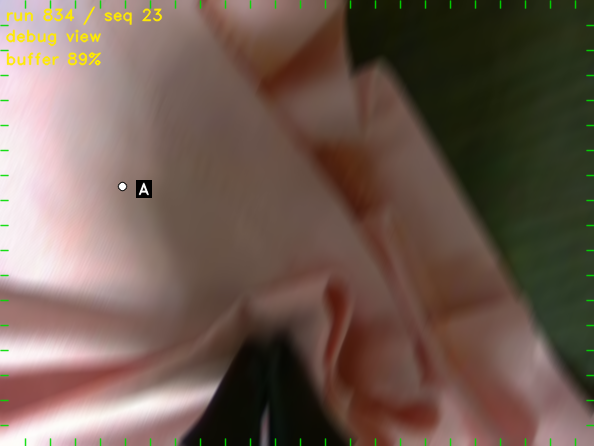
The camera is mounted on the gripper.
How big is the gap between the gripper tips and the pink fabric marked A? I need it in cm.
5.5 cm

